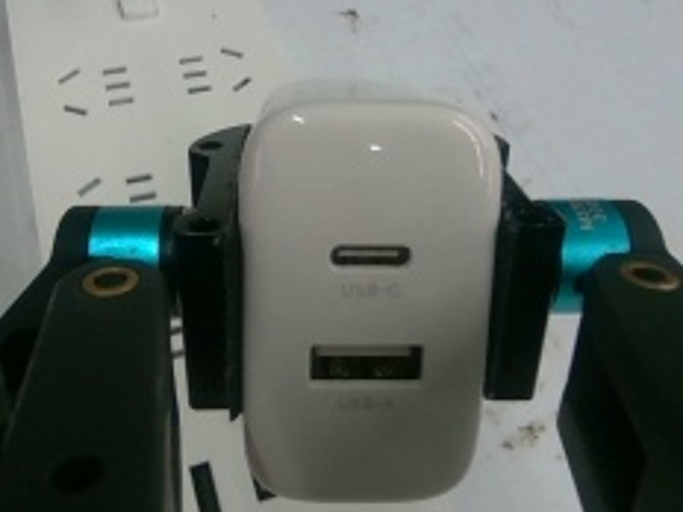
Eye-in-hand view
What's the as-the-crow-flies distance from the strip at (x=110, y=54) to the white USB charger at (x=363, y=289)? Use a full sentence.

The white USB charger at (x=363, y=289) lies at a distance from the strip at (x=110, y=54) of about 15.6 cm.

